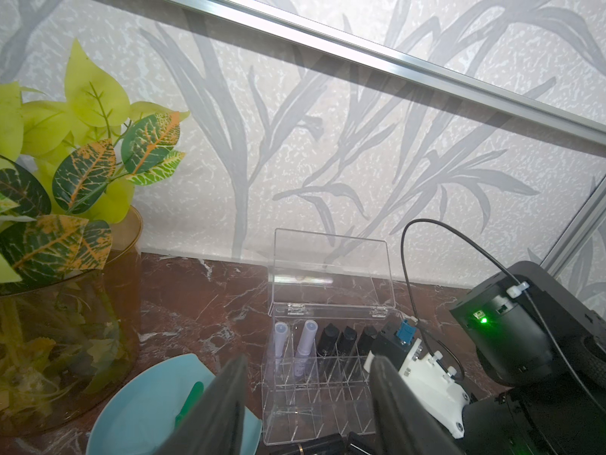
**I'd like the distance from the camera to pixel (64, 58).
A: 37.1 cm B: 24.1 cm**
A

**pixel (294, 34) vs pixel (556, 104), which is further away
A: pixel (294, 34) B: pixel (556, 104)**
B

**Along the viewing direction, how far away is pixel (417, 139)?
A: 108.5 cm B: 23.0 cm C: 49.9 cm D: 235.7 cm**
C

**Pixel (500, 225) — depth?
A: 35.7 cm B: 188.2 cm C: 108.1 cm D: 62.1 cm**
D

